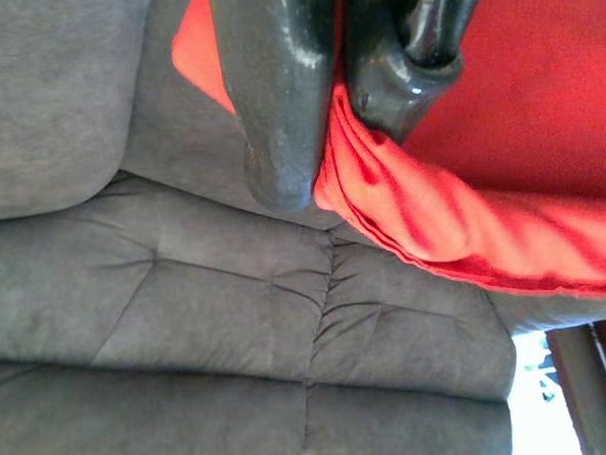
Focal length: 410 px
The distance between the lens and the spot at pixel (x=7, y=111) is 16.9 inches.
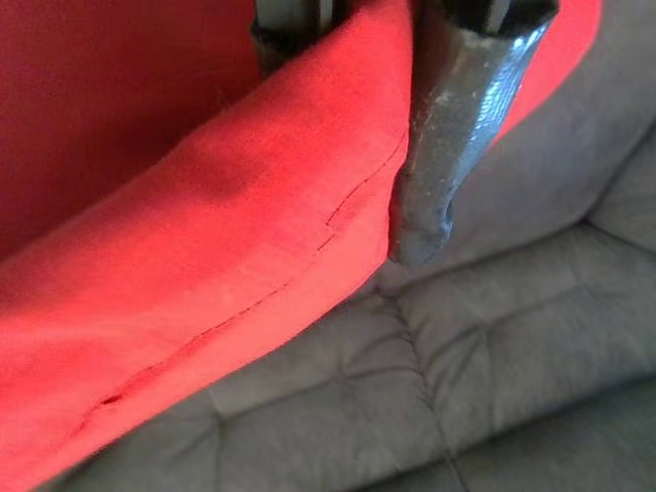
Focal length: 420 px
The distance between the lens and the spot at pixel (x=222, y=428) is 29.1 inches.
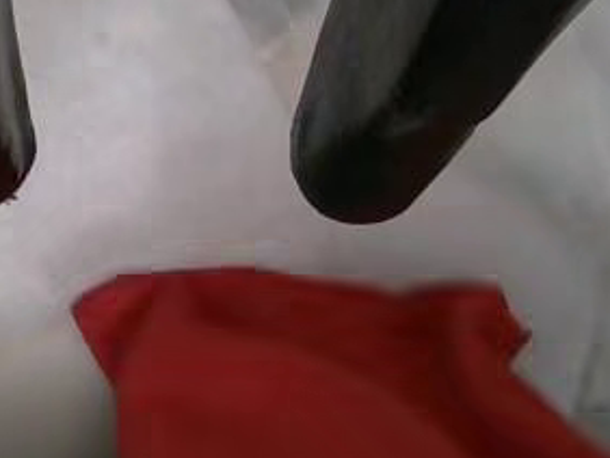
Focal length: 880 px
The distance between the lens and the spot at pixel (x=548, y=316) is 30.7 inches.
